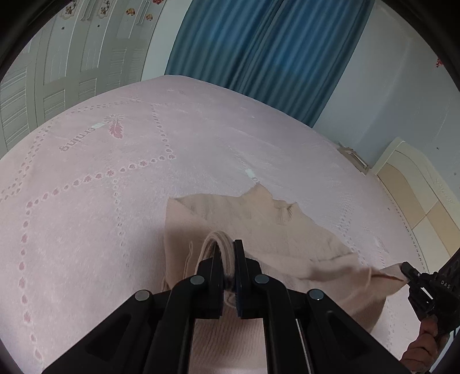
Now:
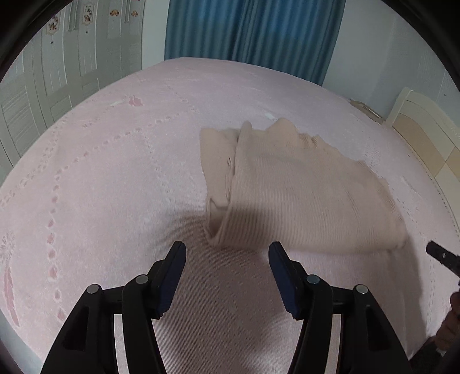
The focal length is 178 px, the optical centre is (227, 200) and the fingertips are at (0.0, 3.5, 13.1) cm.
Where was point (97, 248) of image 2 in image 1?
[64, 308]
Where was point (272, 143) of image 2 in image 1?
[243, 215]
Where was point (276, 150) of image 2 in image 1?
[245, 224]
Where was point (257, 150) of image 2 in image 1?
[226, 225]
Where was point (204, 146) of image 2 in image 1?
[169, 219]
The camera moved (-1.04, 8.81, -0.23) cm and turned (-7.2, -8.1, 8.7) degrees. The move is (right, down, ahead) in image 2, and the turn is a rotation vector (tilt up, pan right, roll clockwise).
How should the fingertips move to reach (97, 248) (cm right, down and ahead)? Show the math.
Same point in image 1: (64, 308)
Lens distortion: too large to triangulate
Estimated depth: about 15.8 cm
Right of the camera: about -14.9 cm
Down from the camera: about 5.6 cm
From the fingertips = (right, down, depth) - fingertips = (-14.9, 5.6, 15.8) - (0.0, 3.5, 13.1) = (-14.9, 2.1, 2.7) cm
Between the fingers? no
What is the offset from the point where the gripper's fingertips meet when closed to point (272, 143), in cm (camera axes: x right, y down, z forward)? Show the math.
Same point in image 1: (243, 215)
Lens distortion: too large to triangulate
Estimated depth: about 32.1 cm
Right of the camera: about 8.8 cm
Down from the camera: about -10.9 cm
From the fingertips = (right, down, depth) - fingertips = (8.8, -10.9, 32.1) - (0.0, 3.5, 13.1) = (8.8, -14.4, 19.0) cm
Between the fingers? no
